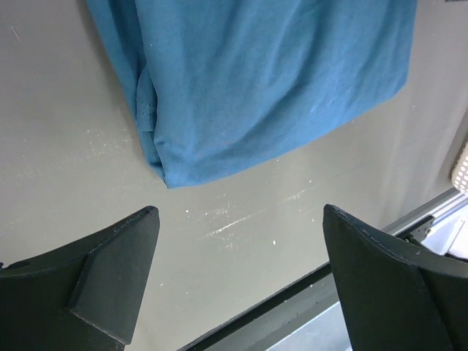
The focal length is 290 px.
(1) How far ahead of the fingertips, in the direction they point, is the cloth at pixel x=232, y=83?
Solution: Approximately 75 millimetres.
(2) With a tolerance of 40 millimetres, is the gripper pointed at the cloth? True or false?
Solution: True.
